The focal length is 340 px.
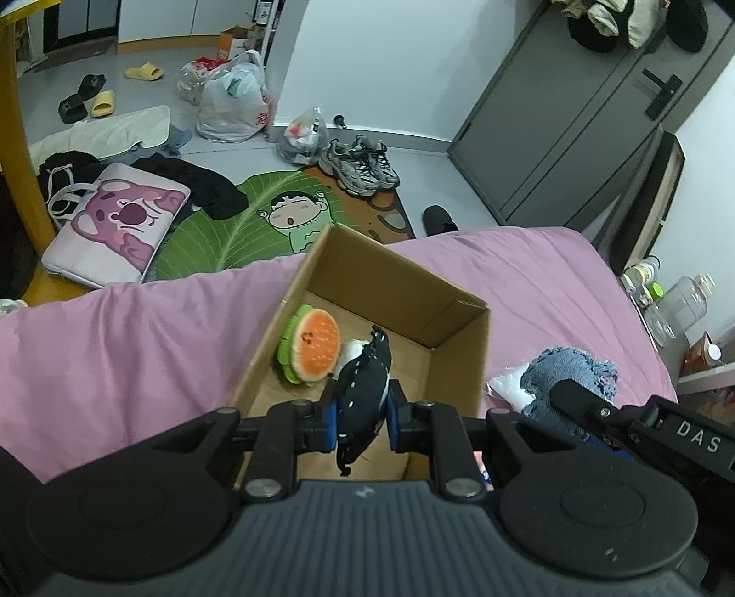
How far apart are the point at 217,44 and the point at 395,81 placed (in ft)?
4.113

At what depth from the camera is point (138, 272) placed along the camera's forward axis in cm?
63.6

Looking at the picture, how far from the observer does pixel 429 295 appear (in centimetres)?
28.4

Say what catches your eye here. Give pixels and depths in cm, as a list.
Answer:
- black stitched fabric toy (364,386): 12.9 cm
- orange burger plush (313,347): 25.4 cm
- open brown cardboard box (460,368): 27.3 cm
- pink bed (115,335): 23.0 cm

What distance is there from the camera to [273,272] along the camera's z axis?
1.038ft

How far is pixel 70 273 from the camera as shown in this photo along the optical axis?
1.794 ft

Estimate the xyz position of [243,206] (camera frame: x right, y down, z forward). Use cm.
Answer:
(-34.8, -29.3, 92.2)

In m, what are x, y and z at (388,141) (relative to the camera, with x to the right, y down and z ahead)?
(0.109, -0.720, 1.353)

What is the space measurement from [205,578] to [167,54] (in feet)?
7.145

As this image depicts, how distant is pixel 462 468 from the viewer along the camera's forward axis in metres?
0.067

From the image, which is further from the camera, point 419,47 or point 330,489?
point 419,47

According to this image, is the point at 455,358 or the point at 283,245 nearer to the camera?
the point at 455,358

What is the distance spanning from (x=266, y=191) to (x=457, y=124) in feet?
3.244

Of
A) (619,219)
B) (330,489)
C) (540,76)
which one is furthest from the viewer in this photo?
(540,76)

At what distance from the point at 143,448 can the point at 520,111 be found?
1.548 metres

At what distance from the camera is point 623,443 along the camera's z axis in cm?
9.3

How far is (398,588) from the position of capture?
0.037 meters

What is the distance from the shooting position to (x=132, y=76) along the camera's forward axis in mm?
1070
